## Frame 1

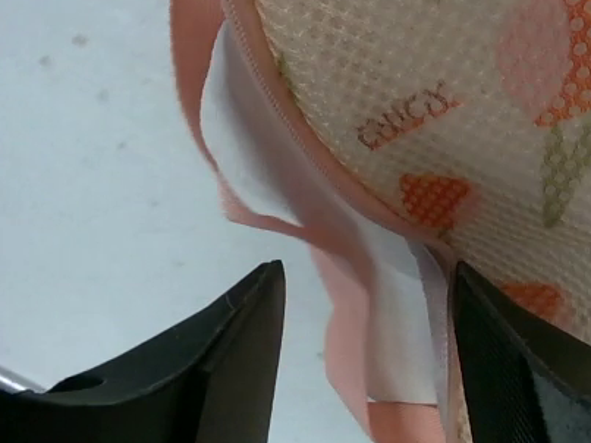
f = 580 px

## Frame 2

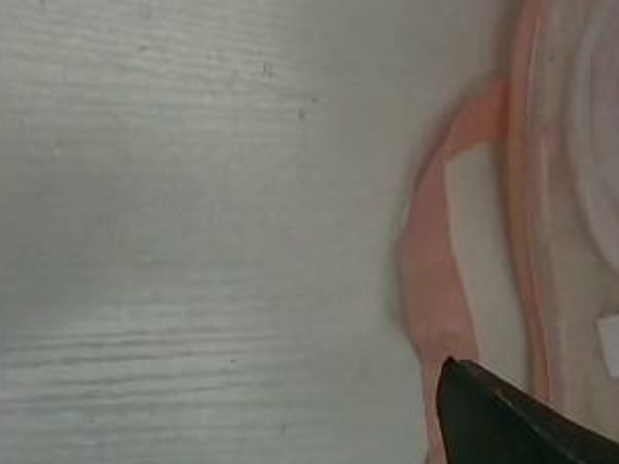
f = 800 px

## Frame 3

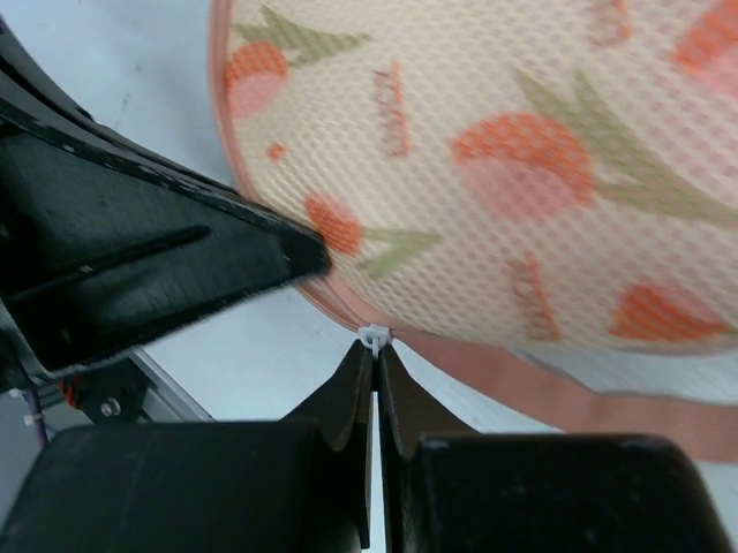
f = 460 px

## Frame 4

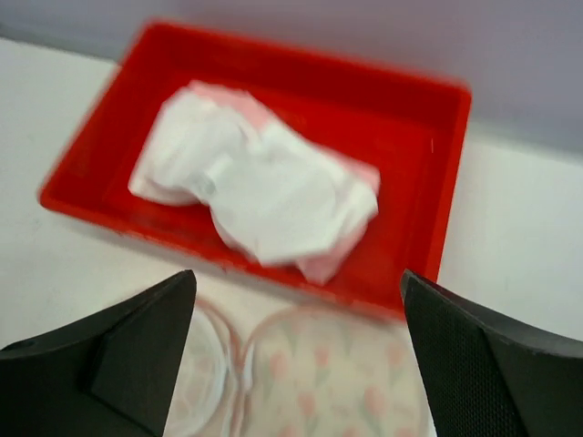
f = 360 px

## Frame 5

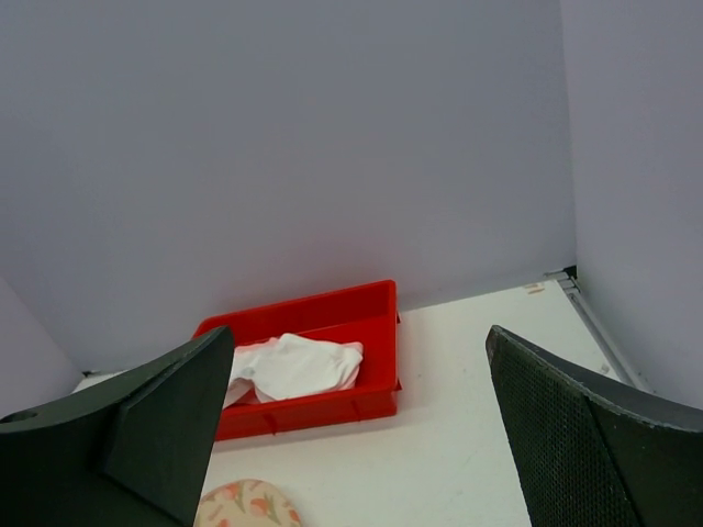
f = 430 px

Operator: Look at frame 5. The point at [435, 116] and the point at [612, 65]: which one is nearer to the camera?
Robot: The point at [612, 65]
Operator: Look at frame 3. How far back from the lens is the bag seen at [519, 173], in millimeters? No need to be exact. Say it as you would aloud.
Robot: One hundred millimetres
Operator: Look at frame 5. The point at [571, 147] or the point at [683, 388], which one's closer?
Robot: The point at [683, 388]
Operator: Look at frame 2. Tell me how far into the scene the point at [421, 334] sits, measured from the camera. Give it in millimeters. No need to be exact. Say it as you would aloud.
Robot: Two hundred eighty-one millimetres
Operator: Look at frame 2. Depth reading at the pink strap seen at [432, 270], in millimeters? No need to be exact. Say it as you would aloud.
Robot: Two hundred eighty millimetres
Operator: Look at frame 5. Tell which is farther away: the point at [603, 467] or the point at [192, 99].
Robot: The point at [192, 99]
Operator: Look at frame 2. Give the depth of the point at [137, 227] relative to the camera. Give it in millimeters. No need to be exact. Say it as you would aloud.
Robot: Two hundred thirty-one millimetres
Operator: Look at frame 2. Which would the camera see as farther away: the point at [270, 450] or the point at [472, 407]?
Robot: The point at [270, 450]
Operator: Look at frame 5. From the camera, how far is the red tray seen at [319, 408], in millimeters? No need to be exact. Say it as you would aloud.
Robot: Six hundred fifty-eight millimetres
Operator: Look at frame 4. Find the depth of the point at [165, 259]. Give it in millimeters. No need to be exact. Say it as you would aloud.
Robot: Four hundred thirty-six millimetres
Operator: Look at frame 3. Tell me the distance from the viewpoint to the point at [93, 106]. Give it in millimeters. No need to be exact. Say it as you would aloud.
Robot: Two hundred eighty-two millimetres
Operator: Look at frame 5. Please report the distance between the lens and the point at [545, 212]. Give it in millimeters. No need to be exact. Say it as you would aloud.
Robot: Seven hundred ninety-five millimetres
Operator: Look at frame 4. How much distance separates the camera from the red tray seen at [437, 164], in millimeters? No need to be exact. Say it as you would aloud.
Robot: Four hundred fourteen millimetres
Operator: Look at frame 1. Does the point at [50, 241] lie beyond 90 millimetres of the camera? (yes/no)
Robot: Yes
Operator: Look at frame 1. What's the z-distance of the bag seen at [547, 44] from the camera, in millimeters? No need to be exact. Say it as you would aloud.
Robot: One hundred five millimetres
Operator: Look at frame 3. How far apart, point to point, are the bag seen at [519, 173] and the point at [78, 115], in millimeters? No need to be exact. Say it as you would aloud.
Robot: One hundred twenty-three millimetres
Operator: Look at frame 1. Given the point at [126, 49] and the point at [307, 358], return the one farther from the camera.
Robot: The point at [307, 358]
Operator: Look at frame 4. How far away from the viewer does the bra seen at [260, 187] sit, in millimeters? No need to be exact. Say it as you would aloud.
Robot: Three hundred eighty-one millimetres
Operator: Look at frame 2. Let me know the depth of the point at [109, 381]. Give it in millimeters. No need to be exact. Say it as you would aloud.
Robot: Two hundred thirty-three millimetres
